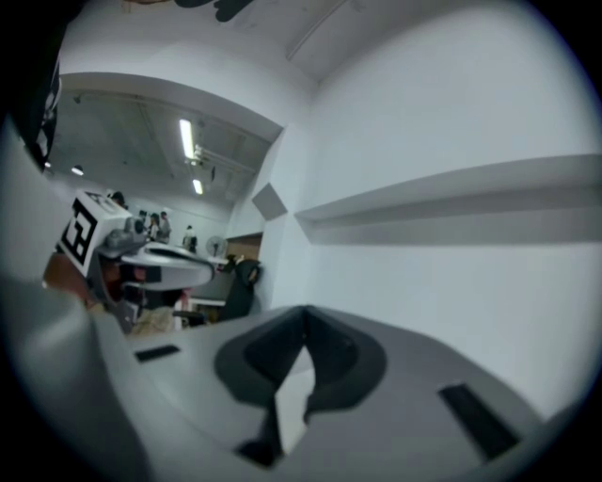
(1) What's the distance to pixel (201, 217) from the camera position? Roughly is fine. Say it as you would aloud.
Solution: five thousand six hundred thirty-eight millimetres
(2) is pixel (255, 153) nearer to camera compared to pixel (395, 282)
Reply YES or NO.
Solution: NO
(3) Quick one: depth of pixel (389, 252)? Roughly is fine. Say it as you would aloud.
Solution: four hundred sixty-three millimetres
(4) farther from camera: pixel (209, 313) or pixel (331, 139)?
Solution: pixel (209, 313)
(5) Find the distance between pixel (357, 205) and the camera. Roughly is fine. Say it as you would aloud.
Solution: five hundred thirty-eight millimetres
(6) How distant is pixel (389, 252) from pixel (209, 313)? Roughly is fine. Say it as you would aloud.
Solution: two thousand nine hundred eighty-two millimetres
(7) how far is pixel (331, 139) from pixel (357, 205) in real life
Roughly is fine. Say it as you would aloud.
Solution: four hundred thirteen millimetres
